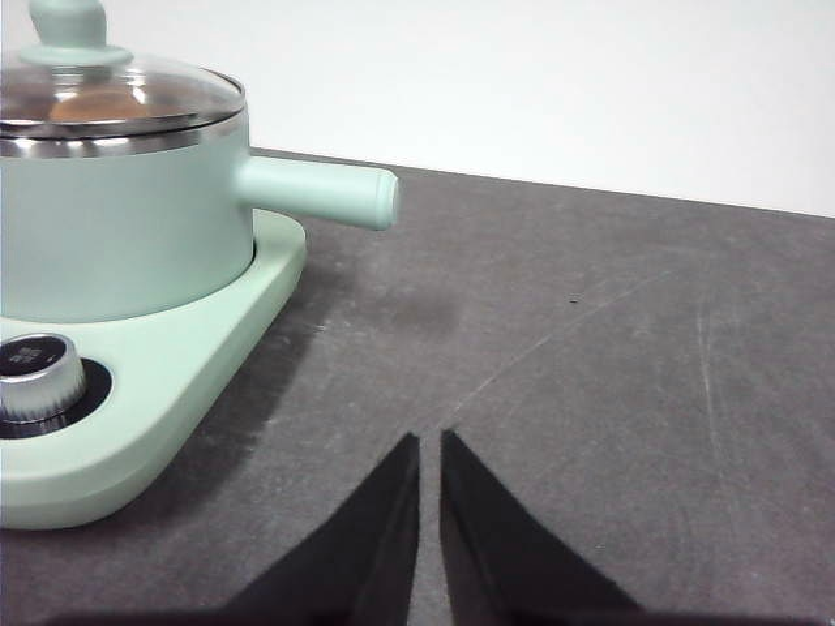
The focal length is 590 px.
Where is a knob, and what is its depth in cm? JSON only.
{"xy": [42, 371], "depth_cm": 21.7}
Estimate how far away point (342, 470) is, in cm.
28.8
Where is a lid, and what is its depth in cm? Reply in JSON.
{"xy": [73, 85], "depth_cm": 25.5}
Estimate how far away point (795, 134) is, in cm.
64.6
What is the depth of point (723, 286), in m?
0.503
